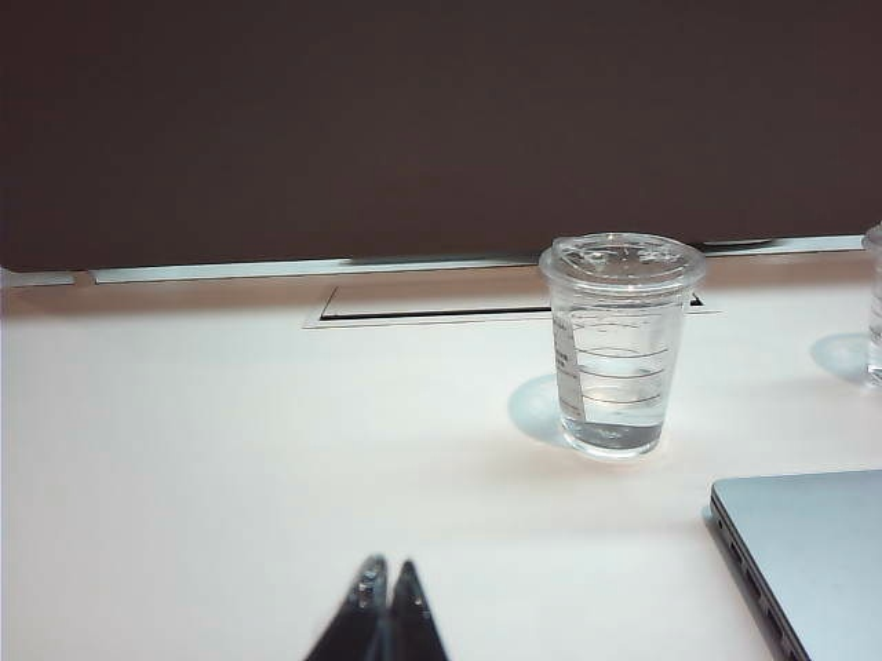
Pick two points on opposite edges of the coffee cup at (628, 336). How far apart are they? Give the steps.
True span: about 14.2 cm
Edges: (619, 233), (640, 454)
Apparent span = sqrt((640 - 619)^2 + (454 - 233)^2) = 222 px
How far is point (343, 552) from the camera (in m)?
0.343
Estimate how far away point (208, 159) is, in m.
0.719
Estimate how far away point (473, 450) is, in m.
0.420
